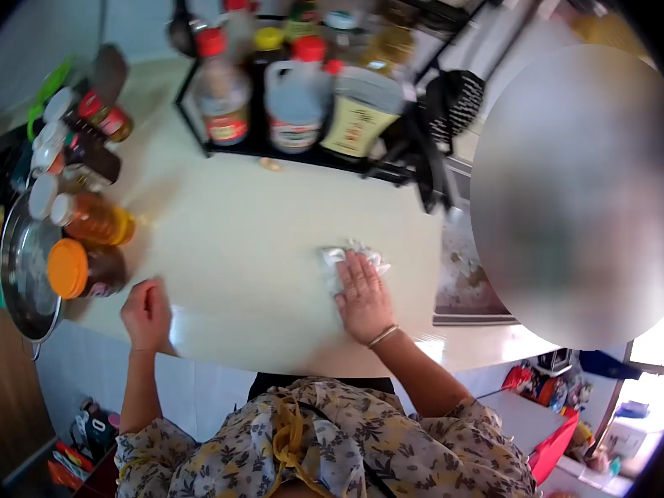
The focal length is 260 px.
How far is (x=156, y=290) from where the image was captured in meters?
0.34

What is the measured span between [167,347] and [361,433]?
1.138 feet

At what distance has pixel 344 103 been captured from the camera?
261 millimetres

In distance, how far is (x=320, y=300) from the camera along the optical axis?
1.355 feet

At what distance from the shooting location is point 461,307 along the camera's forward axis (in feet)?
2.25

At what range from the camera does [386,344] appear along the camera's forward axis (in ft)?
1.23

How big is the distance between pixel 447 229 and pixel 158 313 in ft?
2.40

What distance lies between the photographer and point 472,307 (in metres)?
0.69

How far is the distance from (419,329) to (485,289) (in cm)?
40.9

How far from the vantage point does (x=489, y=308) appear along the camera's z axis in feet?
2.35

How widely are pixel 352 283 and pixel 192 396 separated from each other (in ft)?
4.24

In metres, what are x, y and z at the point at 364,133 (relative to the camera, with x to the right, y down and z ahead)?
(0.045, -0.153, 0.312)

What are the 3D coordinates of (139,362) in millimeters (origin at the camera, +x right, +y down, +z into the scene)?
(-302, 180, 287)

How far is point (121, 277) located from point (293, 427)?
0.38 metres

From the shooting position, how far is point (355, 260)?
0.42 meters

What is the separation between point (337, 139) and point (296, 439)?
373 millimetres

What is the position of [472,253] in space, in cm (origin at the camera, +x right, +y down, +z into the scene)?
(43.5, 1.2, 70.4)

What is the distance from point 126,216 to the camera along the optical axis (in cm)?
33.6
